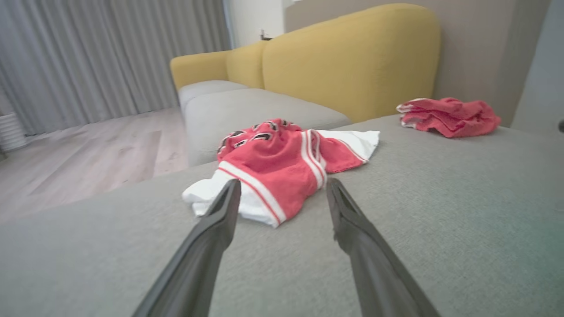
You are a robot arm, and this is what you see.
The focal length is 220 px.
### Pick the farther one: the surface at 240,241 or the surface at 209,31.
The surface at 209,31

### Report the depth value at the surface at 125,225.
10.2 inches

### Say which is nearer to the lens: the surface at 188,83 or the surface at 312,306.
The surface at 312,306

